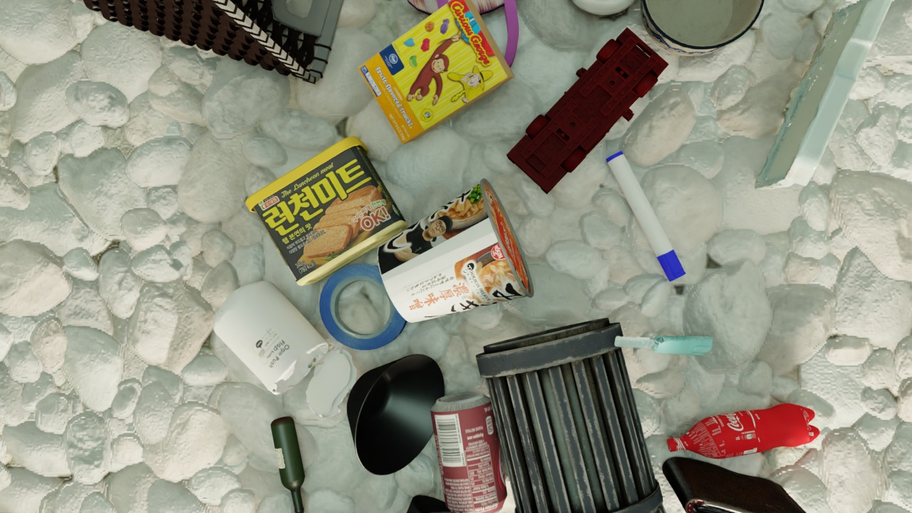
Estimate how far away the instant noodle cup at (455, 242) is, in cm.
64.4
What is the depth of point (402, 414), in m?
0.632
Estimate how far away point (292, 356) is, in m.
0.629
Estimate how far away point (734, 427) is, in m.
0.626
